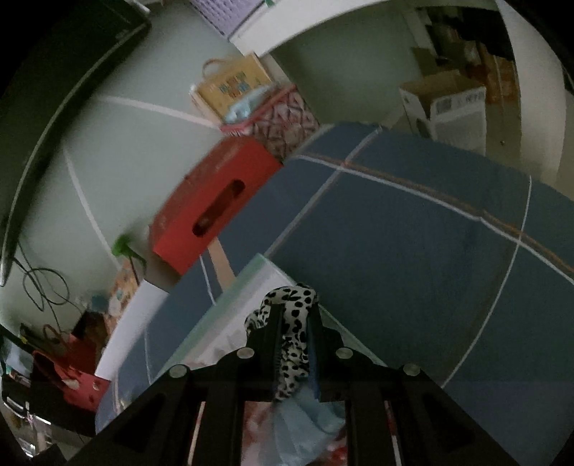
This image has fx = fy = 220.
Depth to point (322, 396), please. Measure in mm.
The depth is 62 mm.
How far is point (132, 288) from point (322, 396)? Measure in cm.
56.2 cm
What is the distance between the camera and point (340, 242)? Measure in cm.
The depth is 20.8 cm.
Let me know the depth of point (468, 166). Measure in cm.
16.0 cm from the camera.
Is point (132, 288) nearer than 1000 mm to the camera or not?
Yes
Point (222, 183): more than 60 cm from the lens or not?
No
